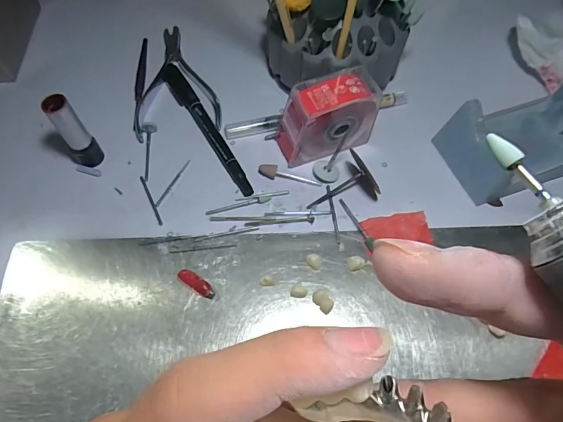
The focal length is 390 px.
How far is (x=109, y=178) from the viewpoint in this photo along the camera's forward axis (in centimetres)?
28.2

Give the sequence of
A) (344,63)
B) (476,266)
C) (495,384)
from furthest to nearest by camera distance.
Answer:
(344,63), (495,384), (476,266)

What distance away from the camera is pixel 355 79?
25.9 centimetres

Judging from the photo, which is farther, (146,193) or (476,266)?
(146,193)

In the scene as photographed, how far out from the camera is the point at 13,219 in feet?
0.865

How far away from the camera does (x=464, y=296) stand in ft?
0.283

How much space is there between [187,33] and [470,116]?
0.256 m

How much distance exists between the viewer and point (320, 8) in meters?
0.251

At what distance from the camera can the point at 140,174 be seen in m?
0.283

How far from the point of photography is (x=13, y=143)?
11.65 inches

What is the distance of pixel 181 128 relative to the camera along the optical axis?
0.991ft

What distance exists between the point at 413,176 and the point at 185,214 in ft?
0.537

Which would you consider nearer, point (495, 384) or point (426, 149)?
point (495, 384)

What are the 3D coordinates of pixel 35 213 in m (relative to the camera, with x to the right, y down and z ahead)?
(-0.174, 0.002, 0.268)

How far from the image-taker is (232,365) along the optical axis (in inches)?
3.54

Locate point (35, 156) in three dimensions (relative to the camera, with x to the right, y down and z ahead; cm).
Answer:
(-18.9, -4.2, 29.0)

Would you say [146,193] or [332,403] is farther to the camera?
[146,193]

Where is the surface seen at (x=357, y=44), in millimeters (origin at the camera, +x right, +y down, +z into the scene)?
(51, -112, 271)

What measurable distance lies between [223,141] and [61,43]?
201 mm

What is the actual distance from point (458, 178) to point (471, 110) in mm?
46

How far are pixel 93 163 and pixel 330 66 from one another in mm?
185

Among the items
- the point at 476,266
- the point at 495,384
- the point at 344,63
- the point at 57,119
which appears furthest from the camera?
the point at 344,63

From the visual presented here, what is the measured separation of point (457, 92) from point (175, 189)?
242 mm
